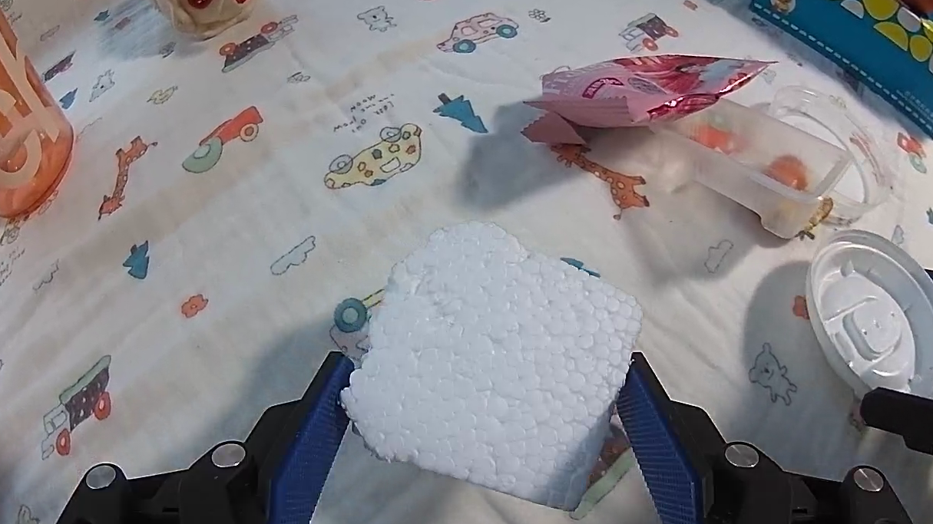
Which direction word would mislead someone about where the pink snack wrapper located at column 656, row 80 is relative to the white foam block located at column 493, row 371, right or left?
left
When the white foam block located at column 493, row 371 is pulled away from the pink snack wrapper located at column 656, row 80, which side of the white foam block located at column 493, row 371 goes first, left or right?
left
With y measured upward from the image's bottom edge, is the y of the pink snack wrapper located at column 656, row 80 less than the y of the white foam block located at column 493, row 371?
no
To bring the camera into contact with one of the white foam block located at column 493, row 371 or the pink snack wrapper located at column 656, row 80, which needs more travel?
the pink snack wrapper
If the camera faces along -z, as in OpenGL, which would have the larger z coordinate, the white foam block located at column 493, row 371 or the pink snack wrapper located at column 656, row 80?
the white foam block
